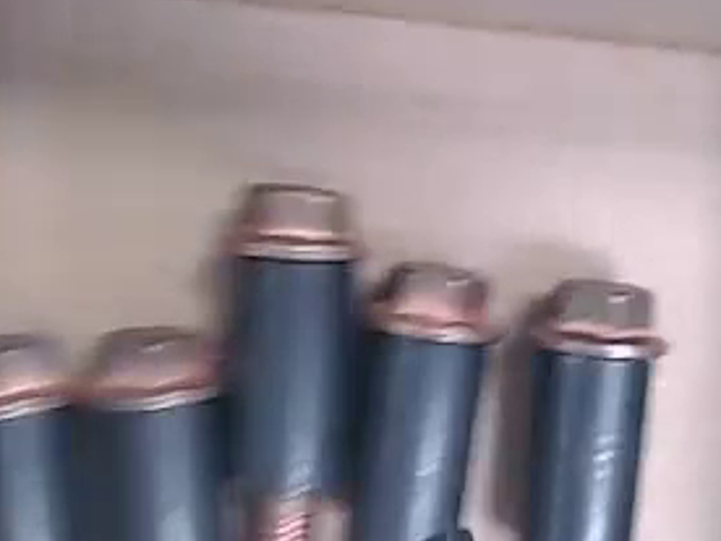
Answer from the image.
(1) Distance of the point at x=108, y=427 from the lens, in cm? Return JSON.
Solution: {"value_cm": 18.1}
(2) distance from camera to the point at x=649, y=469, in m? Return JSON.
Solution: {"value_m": 0.189}
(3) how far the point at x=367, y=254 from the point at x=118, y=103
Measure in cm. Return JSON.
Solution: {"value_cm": 4.3}
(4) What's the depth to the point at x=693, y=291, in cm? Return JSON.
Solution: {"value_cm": 18.7}
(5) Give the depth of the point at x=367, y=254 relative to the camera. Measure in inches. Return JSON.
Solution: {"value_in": 7.4}
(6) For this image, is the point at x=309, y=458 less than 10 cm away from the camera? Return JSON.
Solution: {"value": false}
